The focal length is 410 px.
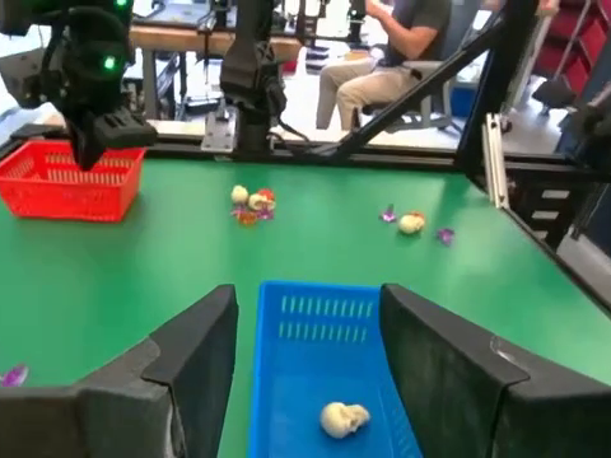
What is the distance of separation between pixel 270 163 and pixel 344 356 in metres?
0.399

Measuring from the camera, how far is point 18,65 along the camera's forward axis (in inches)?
13.95

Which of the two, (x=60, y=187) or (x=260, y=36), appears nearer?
(x=60, y=187)

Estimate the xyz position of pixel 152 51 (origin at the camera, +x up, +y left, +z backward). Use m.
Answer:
(0.760, 0.657, -1.709)

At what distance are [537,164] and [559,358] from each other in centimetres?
45.1

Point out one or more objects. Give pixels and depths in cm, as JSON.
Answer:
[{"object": "whitish skull trinket", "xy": [343, 417], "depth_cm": 28.0}]

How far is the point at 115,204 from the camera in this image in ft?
1.503

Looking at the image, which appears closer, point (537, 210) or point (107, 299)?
point (107, 299)

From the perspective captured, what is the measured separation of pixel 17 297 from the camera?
35.3cm

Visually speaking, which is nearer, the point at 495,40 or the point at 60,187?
the point at 60,187

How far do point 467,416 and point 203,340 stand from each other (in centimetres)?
4.6

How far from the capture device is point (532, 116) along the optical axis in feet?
12.754

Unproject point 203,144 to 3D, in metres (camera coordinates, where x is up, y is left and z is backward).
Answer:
(0.138, 0.168, -0.660)

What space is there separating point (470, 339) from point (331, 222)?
47.2cm

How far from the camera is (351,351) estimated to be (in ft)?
1.165

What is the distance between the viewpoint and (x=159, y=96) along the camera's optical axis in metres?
1.925

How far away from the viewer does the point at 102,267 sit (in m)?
0.407

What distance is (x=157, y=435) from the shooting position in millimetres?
52
